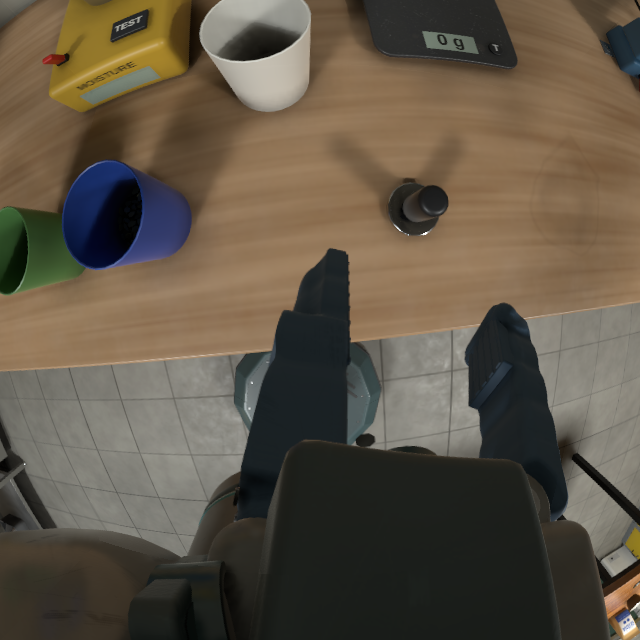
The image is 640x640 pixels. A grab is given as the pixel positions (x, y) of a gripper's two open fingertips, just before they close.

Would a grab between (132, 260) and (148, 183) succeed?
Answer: No

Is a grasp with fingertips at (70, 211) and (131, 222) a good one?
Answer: Yes

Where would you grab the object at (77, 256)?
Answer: [[127, 275], [155, 167]]

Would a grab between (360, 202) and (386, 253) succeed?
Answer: No

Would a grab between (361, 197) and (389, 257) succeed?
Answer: No

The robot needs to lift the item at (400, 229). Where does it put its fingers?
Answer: [[407, 181], [431, 232]]

